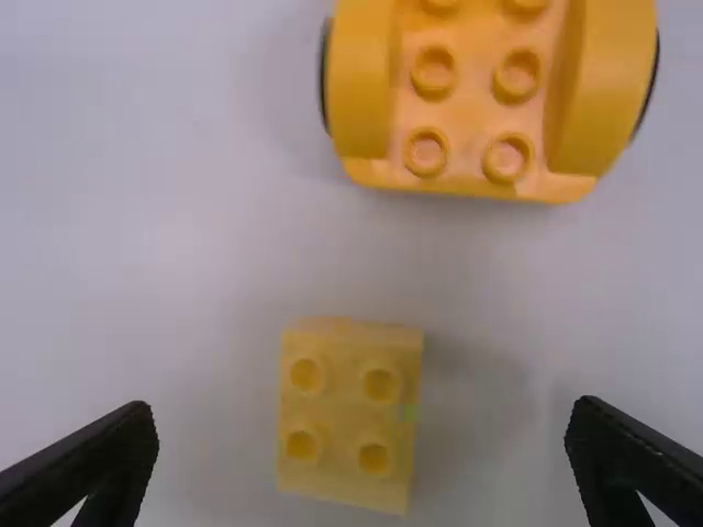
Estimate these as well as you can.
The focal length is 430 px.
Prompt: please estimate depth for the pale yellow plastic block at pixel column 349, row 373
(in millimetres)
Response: 93

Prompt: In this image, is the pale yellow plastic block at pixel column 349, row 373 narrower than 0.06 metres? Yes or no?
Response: Yes

